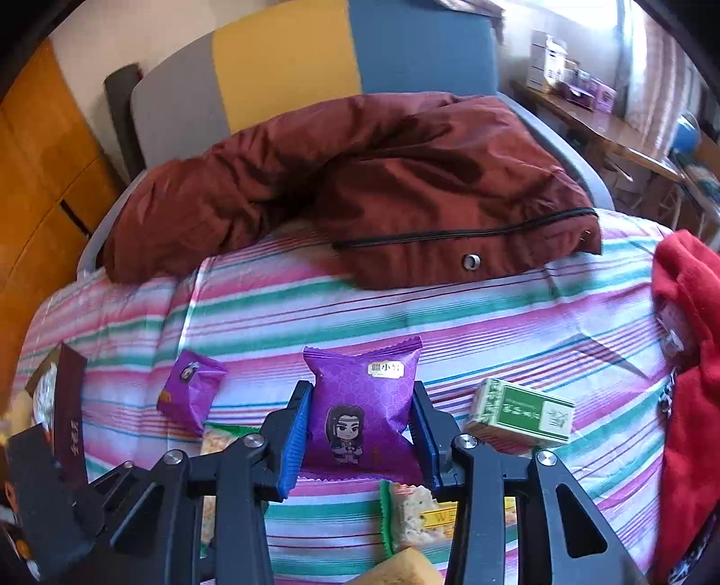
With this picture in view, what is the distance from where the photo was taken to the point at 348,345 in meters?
0.21

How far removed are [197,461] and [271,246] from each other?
24.2 cm

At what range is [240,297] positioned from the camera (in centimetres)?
24.8

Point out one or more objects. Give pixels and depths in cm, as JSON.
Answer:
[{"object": "purple snack pouch", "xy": [360, 405], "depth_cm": 10.1}]

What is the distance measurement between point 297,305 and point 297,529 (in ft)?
0.59

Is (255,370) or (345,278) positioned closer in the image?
(255,370)

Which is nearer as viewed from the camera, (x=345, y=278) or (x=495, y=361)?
(x=495, y=361)

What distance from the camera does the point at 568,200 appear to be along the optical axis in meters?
0.19

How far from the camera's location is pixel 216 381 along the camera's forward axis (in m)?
0.20

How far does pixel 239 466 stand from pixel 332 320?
6.49 inches

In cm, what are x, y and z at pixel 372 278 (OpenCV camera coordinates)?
(1.2, -3.1, 22.9)

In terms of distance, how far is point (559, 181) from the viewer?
0.20 meters

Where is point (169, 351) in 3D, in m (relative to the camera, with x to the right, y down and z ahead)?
(-0.188, 0.035, 0.228)

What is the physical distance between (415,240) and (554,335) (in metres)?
0.14

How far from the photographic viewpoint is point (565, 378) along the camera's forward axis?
6.76 inches

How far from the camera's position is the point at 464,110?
0.19 meters

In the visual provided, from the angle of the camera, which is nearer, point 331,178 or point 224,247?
point 331,178

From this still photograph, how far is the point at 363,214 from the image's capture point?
21.6 centimetres
